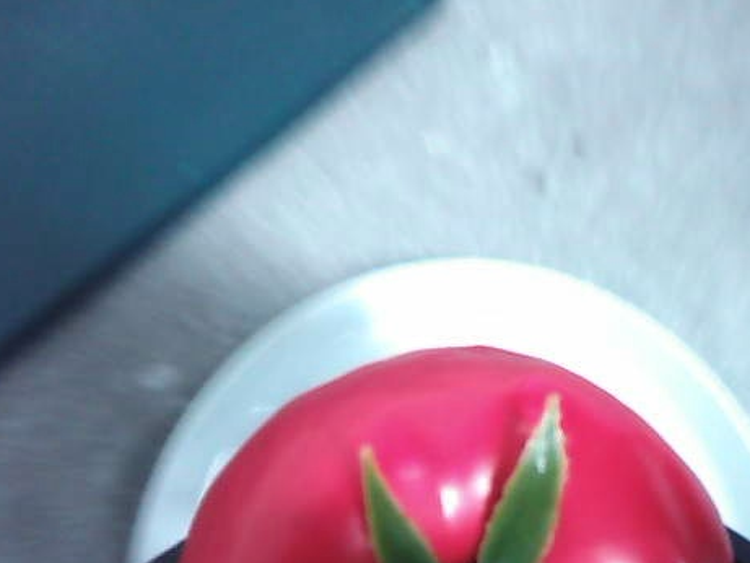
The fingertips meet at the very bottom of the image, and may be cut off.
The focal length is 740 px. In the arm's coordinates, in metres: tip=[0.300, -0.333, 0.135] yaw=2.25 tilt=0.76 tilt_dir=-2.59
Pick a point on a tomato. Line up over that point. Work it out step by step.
Tomato: at (457, 557)
Going straight down, the gripper lands at: (468, 539)
Offset right in the image ~ -0.005 m
Offset up in the image ~ -0.008 m
Image right, in the arm's axes = (cos(yaw), sin(yaw)) = (cos(2.25), sin(2.25)) = (-0.628, 0.778)
Image up, in the arm's axes = (-sin(yaw), cos(yaw)) = (-0.778, -0.628)
Move = offset right * image right + offset up * image up = -0.005 * (-0.628, 0.778) + (-0.008) * (-0.778, -0.628) = (0.009, 0.001) m
Goal = tip + move = (0.300, -0.333) + (0.009, 0.001) = (0.309, -0.332) m
Distance to move = sqrt(0.009**2 + 0.001**2) = 0.009 m
Already lined up (within 0.02 m)? 0.009 < 0.02, so yes
